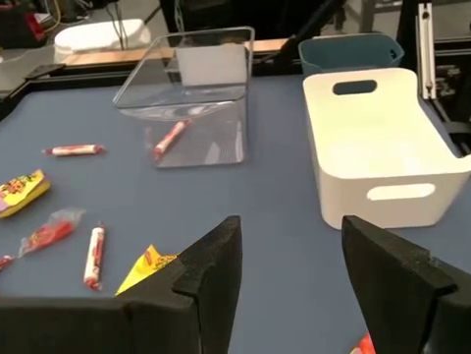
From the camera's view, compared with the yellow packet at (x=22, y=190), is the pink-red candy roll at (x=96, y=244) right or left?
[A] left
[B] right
B
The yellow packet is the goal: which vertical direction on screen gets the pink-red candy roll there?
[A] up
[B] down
A
